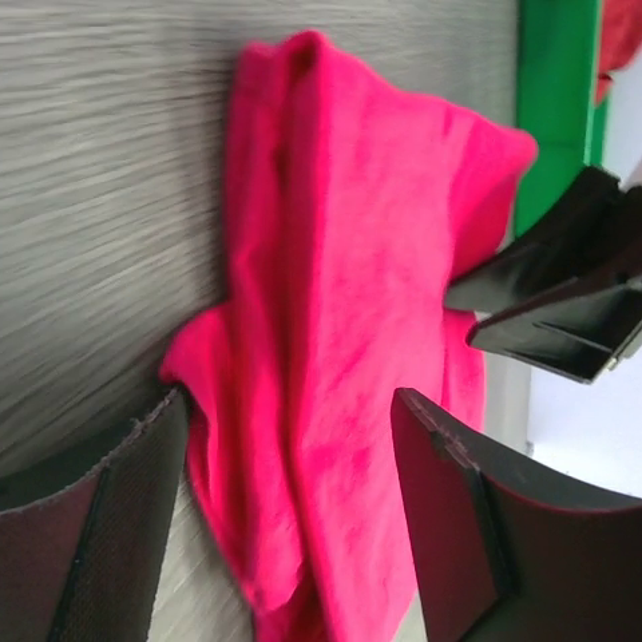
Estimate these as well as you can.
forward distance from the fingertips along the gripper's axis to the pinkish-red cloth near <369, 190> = 57 mm
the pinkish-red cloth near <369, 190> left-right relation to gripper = right
